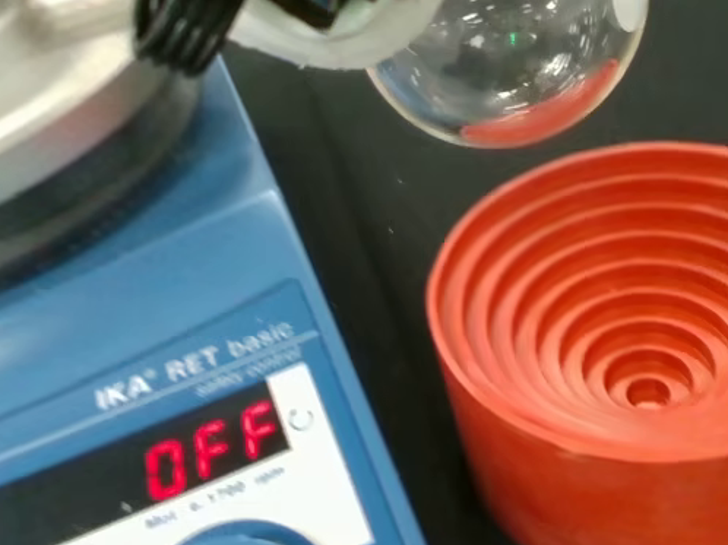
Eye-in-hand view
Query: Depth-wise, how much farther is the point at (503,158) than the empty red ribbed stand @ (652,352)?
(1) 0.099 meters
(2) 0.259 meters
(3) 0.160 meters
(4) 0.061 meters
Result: 1
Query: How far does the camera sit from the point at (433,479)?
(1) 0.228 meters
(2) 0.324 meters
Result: 1
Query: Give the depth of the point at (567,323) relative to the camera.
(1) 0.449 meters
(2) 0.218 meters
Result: 2
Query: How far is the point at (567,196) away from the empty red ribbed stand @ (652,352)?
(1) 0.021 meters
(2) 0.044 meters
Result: 2
